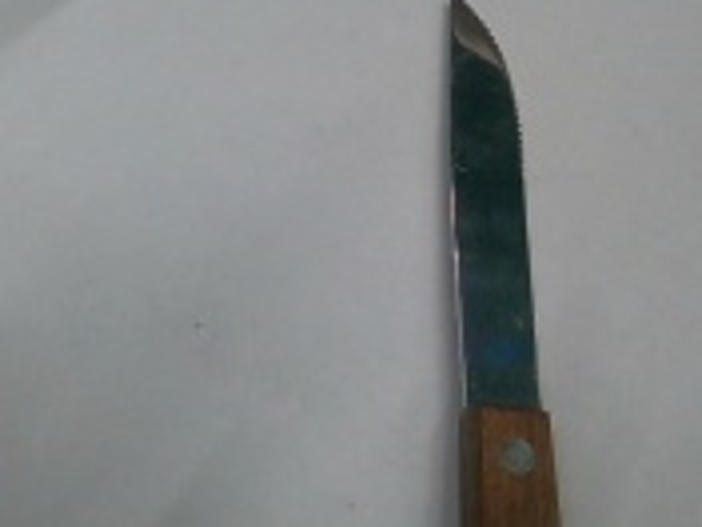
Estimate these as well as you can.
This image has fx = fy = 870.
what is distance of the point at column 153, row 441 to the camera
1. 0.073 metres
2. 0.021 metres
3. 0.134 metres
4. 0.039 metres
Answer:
3.
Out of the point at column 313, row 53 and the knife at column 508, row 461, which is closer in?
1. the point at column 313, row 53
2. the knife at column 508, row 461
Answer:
2.
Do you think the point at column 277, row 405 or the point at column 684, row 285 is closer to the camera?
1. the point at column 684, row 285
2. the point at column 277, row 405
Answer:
2.
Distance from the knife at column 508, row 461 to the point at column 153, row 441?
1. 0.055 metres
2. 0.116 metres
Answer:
1.
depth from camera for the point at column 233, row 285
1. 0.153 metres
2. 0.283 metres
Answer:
1.
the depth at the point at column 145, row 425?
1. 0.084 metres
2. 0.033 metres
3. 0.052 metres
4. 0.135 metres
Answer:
4.
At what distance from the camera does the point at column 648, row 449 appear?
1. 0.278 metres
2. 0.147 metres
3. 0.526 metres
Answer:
2.
